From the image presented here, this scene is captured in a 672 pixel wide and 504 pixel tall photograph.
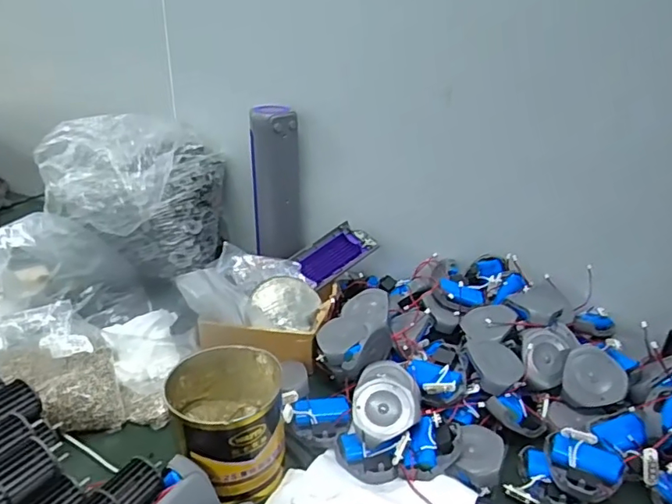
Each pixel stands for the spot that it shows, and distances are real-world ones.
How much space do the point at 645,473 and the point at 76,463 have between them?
2.036 ft

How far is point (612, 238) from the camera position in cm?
86.5

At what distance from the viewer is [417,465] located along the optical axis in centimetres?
56.5

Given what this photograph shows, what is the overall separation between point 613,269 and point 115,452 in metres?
0.790

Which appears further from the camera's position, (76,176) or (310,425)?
(76,176)

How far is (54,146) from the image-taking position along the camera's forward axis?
925 mm

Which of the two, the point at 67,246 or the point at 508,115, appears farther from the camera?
the point at 508,115

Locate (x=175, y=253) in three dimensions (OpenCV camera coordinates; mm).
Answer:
(-268, 2, 879)

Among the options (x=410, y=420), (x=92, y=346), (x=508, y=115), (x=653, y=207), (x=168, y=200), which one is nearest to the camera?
(x=410, y=420)

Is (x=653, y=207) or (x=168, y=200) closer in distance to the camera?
(x=653, y=207)

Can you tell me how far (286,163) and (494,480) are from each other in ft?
1.849

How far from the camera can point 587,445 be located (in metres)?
0.578

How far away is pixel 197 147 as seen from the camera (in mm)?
988

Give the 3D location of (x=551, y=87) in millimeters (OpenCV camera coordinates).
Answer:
(379, -289, 927)

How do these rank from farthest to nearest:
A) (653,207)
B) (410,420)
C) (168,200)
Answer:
(168,200) → (653,207) → (410,420)

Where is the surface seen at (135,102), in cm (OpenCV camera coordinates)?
(-57.1, -42.6, 150.0)

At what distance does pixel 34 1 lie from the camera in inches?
54.11

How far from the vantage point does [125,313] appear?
2.636 feet

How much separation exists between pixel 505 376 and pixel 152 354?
47.9cm

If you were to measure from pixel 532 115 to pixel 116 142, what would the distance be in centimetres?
73.1

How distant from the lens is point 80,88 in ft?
4.840

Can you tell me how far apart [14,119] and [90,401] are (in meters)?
1.153

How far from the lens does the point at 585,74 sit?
0.862 m
